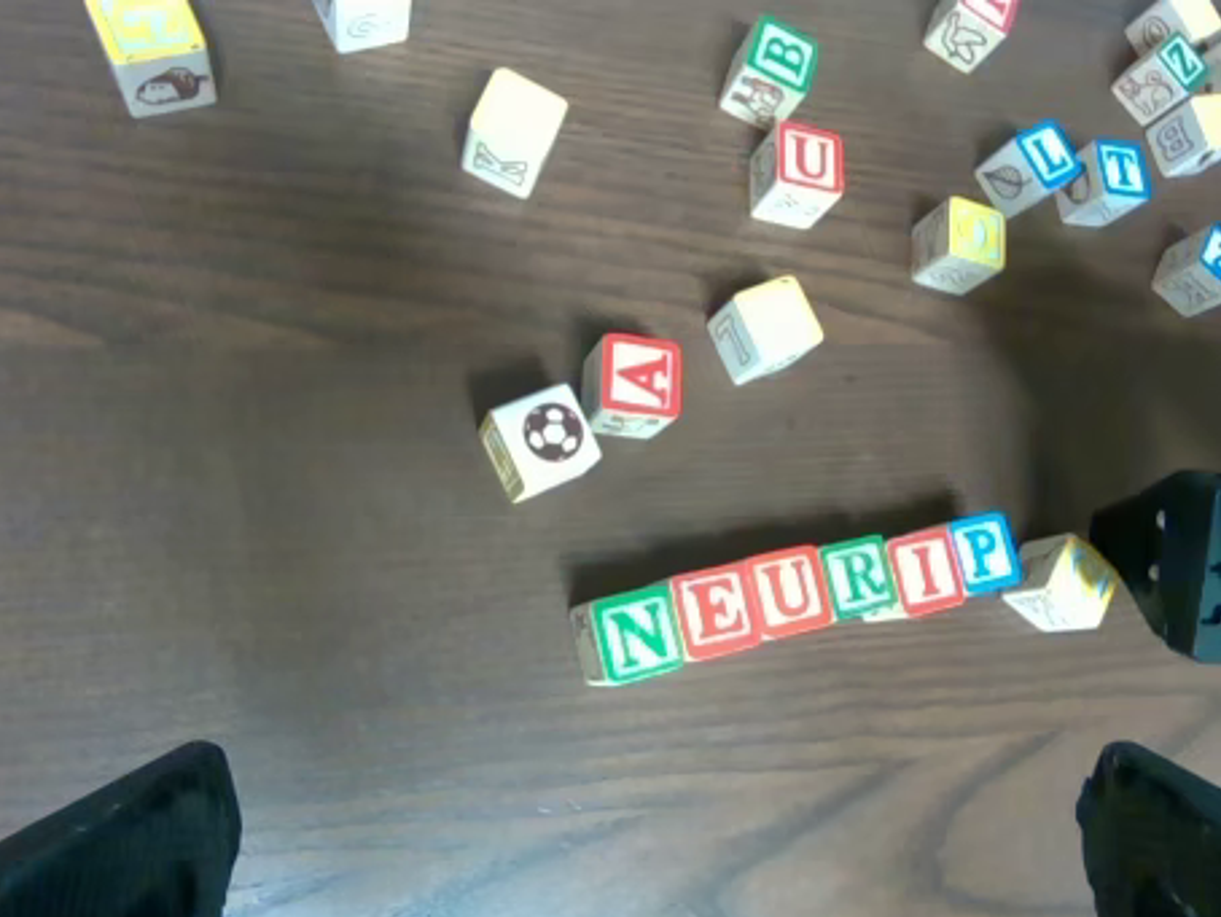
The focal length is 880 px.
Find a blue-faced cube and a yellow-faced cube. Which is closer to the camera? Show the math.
Blue-faced cube: pixel (1109, 192), depth ≈ 42.4 cm
Yellow-faced cube: pixel (958, 232), depth ≈ 38.5 cm
Comparison: 38.5 < 42.4
Closer: yellow-faced cube
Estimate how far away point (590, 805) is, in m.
0.311
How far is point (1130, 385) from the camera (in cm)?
44.2
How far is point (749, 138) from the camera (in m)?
0.395
